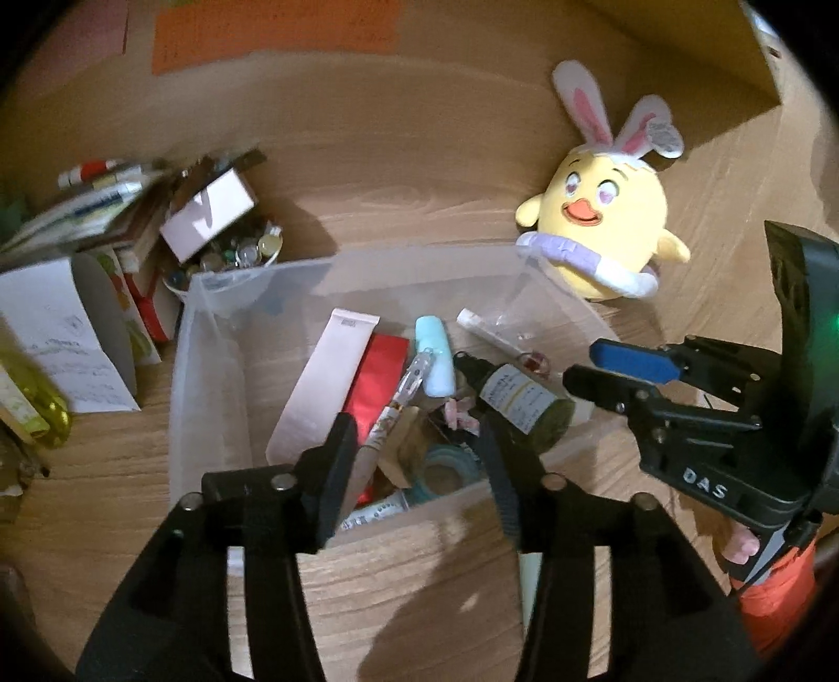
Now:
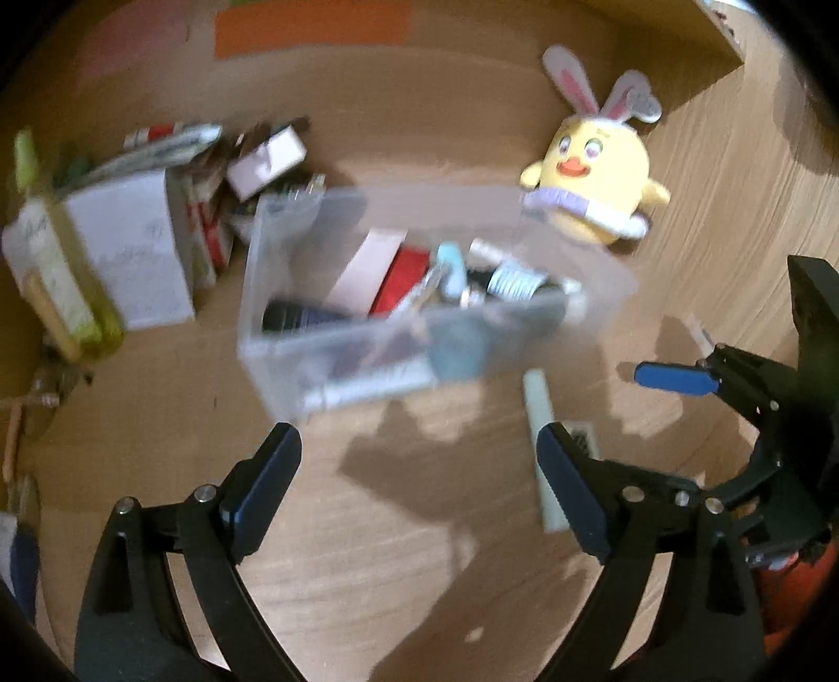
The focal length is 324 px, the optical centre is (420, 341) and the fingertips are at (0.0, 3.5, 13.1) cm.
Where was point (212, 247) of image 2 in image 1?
[150, 324]
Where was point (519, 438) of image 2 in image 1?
[507, 574]
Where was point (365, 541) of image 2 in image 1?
out of view
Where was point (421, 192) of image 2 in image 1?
[398, 257]
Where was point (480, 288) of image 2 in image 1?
[470, 389]
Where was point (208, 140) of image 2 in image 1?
[132, 196]
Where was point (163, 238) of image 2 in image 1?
[86, 334]
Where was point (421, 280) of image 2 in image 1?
[398, 387]
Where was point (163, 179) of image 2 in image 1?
[69, 267]
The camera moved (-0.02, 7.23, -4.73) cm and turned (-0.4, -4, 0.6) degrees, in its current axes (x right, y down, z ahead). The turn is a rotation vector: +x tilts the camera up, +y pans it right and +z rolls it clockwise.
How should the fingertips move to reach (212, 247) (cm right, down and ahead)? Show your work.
In image 1: (150, 324)
Lens distortion: too large to triangulate
Estimated depth ~ 24.3 cm
Right of the camera ~ -19.1 cm
Down from the camera ~ -8.6 cm
Offset = (right, down, depth) - fingertips = (-19.1, -8.6, 24.3) - (0.0, 3.5, 13.1) = (-19.1, -12.1, 11.2) cm
Would closing now pinch that exact spot? no
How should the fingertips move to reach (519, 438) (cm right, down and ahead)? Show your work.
In image 1: (507, 574)
Lens distortion: too large to triangulate
Estimated depth ~ 19.3 cm
Right of the camera ~ 6.3 cm
Down from the camera ~ 6.2 cm
Offset = (right, down, depth) - fingertips = (6.3, 6.2, 19.3) - (0.0, 3.5, 13.1) = (6.3, 2.7, 6.2) cm
Would closing now pinch that exact spot? no
